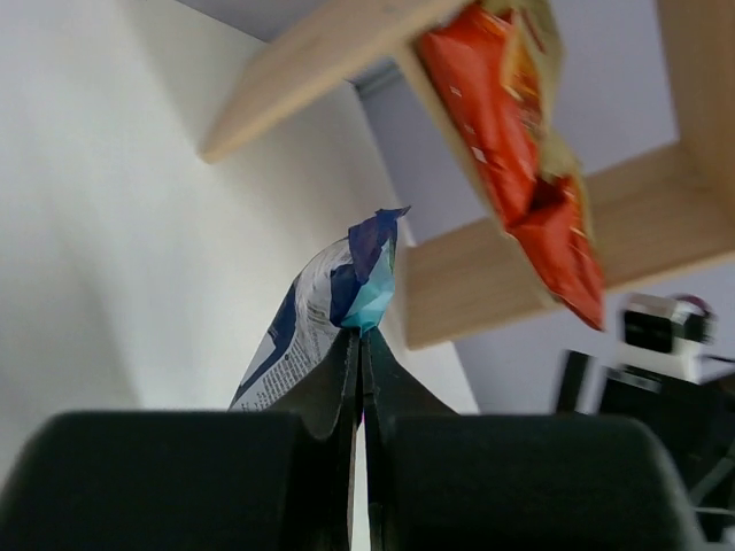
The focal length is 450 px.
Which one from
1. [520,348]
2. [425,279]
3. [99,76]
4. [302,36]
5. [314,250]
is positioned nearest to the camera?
[99,76]

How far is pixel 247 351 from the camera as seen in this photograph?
1.275 feet

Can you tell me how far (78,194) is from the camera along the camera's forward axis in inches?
11.92

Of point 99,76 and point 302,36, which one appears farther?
point 302,36

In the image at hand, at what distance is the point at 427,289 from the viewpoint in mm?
686

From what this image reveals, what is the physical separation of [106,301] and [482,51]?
1.051 ft

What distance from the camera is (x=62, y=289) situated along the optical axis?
0.274 meters

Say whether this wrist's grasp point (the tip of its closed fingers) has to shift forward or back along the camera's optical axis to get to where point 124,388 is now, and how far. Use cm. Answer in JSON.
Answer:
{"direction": "forward", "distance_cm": 13.7}

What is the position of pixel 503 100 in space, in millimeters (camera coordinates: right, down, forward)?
(107, -143, 356)

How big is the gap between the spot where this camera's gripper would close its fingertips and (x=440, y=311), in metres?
0.510

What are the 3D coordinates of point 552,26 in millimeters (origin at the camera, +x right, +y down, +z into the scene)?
(202, -278, 486)

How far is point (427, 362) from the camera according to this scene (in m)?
0.705

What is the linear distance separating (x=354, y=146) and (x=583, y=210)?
0.381 m

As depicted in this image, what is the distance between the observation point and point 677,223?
51.4 cm

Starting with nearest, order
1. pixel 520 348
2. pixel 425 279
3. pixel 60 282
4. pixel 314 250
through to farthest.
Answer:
pixel 60 282 < pixel 314 250 < pixel 425 279 < pixel 520 348

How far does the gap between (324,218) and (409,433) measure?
55.5 cm

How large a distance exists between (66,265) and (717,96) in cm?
54.5

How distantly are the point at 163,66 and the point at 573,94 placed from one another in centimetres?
61.9

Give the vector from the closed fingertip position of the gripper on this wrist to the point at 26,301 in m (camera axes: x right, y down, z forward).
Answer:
(-0.196, -0.007, 0.106)

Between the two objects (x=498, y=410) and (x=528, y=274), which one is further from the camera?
(x=498, y=410)

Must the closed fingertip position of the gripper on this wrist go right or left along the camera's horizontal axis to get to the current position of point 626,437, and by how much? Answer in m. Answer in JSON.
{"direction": "right", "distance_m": 0.021}

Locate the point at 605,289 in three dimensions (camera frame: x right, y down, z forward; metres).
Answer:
(0.277, 0.012, 0.522)

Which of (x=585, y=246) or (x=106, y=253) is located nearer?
(x=106, y=253)

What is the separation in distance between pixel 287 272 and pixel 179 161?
0.150m

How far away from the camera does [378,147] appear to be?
83.7 centimetres

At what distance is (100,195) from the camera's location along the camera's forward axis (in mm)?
317

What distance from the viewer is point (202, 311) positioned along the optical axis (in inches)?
14.21
